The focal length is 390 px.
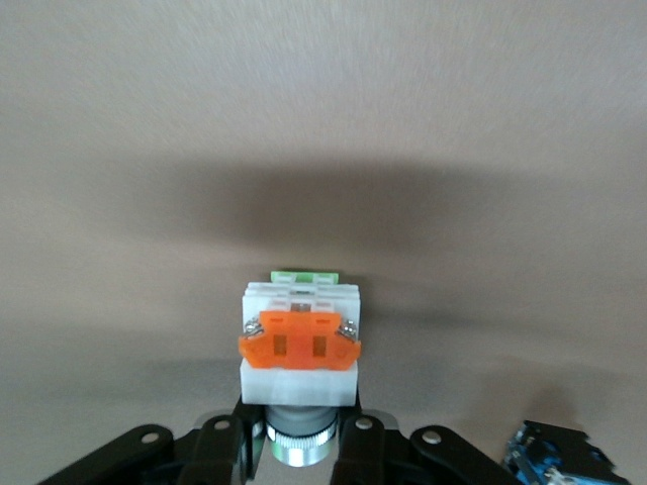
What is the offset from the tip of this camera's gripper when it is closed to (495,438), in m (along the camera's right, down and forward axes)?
(0.088, 0.026, 0.015)

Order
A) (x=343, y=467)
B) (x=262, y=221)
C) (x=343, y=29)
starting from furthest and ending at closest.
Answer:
(x=262, y=221) > (x=343, y=29) > (x=343, y=467)

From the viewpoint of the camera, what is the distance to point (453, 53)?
0.405ft

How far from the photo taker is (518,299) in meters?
0.155

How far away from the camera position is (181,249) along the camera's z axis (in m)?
0.144

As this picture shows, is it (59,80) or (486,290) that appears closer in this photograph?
(59,80)

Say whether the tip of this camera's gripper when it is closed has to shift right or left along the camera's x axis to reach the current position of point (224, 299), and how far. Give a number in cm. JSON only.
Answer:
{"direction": "left", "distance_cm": 2.9}

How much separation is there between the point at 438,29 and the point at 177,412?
0.179 metres

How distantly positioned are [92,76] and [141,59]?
0.055 feet

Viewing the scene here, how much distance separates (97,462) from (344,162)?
11.1cm

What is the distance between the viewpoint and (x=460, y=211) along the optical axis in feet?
0.464

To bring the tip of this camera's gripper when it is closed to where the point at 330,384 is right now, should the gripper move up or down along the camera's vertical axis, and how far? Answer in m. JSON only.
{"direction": "up", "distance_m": 0.020}

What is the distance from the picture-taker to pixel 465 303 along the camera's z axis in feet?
0.507

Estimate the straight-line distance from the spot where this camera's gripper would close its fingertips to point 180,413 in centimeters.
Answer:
5.5

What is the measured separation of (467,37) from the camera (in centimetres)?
12.2

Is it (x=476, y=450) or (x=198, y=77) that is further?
(x=198, y=77)

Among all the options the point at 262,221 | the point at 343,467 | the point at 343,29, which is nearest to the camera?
the point at 343,467

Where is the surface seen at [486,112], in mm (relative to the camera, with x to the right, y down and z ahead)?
(53, -45, 130)

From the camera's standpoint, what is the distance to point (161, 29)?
11.9 cm

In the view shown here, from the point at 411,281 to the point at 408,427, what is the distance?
0.239 ft

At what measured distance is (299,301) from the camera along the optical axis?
122 mm

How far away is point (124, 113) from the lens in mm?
127

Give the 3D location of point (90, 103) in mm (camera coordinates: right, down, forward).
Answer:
(-77, -47, 126)

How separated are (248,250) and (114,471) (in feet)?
0.252

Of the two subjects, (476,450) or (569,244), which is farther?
(569,244)

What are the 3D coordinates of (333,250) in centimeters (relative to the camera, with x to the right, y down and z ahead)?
(0.2, 0.1, 14.5)

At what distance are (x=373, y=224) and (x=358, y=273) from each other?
20 mm
